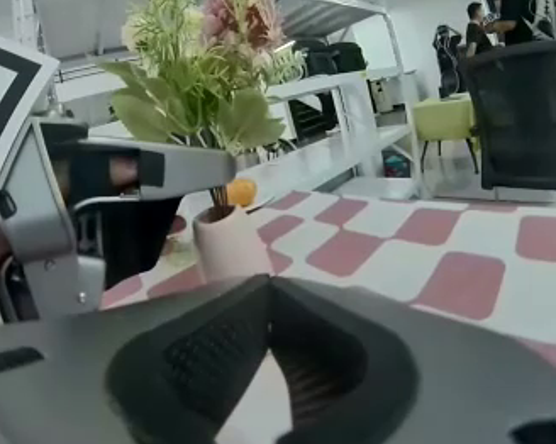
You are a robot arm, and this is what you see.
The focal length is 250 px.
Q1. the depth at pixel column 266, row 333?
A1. 11.5 centimetres

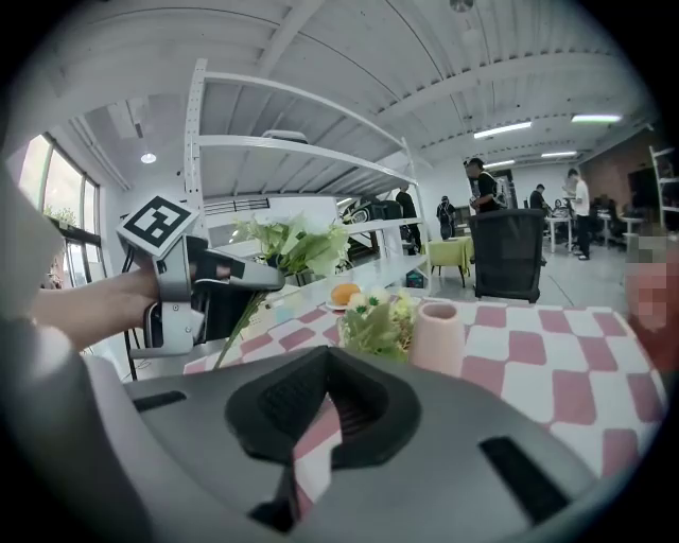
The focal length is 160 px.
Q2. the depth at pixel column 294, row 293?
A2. 60.4 centimetres

